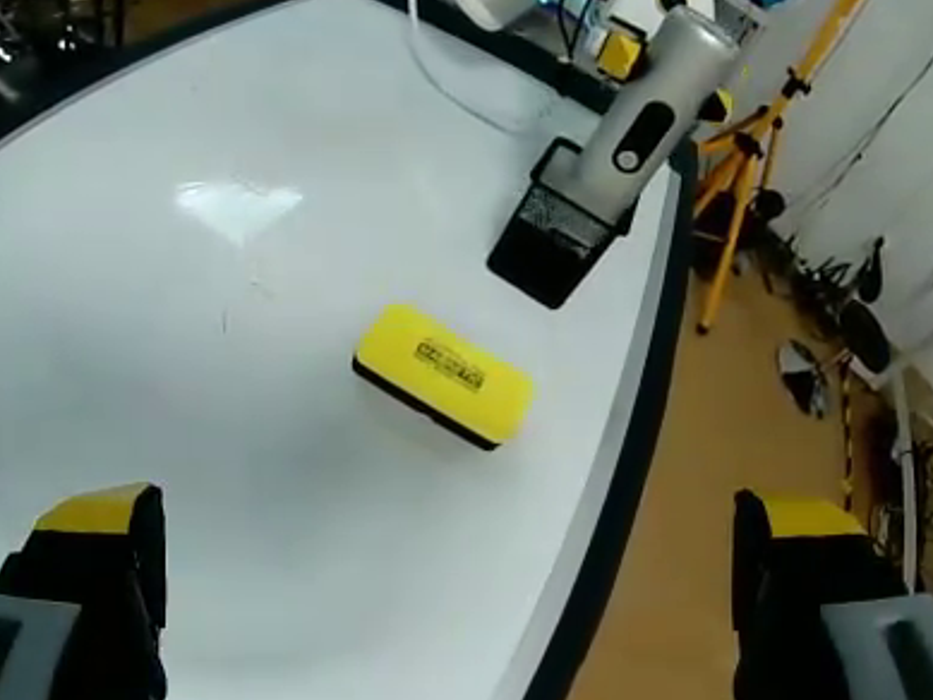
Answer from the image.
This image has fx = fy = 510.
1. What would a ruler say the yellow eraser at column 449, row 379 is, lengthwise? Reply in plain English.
Around 4.3 in, longest side.
